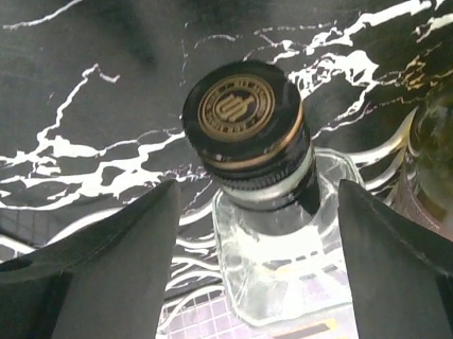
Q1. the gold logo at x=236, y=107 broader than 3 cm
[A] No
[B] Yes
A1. [A] No

